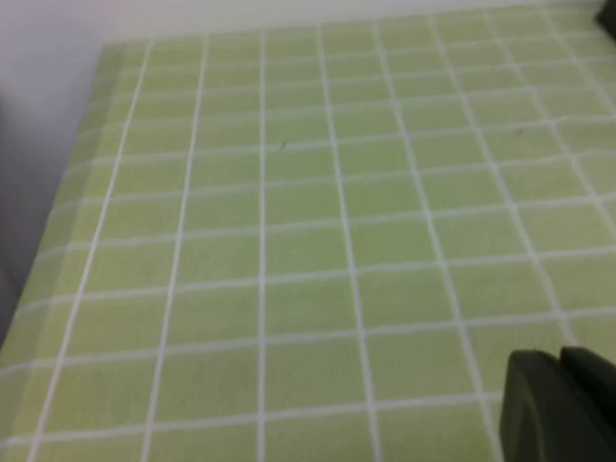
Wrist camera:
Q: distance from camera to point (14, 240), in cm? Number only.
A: 68.8
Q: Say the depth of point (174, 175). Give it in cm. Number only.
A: 40.0
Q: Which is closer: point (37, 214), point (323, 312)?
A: point (323, 312)
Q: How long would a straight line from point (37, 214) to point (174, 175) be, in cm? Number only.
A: 33.7
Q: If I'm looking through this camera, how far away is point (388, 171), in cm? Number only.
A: 38.7
